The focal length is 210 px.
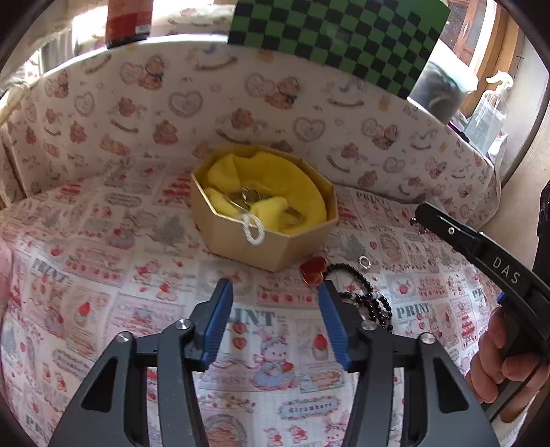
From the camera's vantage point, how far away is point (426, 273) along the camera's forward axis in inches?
8.13

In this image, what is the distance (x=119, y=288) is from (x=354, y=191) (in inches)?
11.41

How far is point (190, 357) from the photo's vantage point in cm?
6.0

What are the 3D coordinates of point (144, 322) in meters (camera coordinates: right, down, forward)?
(-0.085, 0.061, 0.110)

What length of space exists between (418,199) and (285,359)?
341 millimetres

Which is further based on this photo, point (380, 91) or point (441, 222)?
point (380, 91)

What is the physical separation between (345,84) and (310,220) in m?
0.142

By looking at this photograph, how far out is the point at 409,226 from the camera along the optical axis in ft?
0.849

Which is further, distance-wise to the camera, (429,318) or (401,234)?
(401,234)

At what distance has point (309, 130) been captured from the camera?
0.691ft

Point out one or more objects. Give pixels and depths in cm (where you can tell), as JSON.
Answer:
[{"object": "octagonal cardboard box", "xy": [275, 247], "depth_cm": 14.0}, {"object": "small ring", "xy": [364, 261]}, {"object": "red jar", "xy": [129, 20]}, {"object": "black bead bracelet", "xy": [364, 292]}, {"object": "green checkered box", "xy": [336, 31]}]

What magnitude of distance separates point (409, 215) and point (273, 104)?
25.5 cm

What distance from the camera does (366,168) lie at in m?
0.255

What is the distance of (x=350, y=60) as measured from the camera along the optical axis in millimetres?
125

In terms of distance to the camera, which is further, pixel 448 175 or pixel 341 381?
pixel 448 175

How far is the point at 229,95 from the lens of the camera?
0.561 feet

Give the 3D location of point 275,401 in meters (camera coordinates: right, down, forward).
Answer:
(0.001, 0.110, 0.102)

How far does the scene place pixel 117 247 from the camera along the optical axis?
144 mm
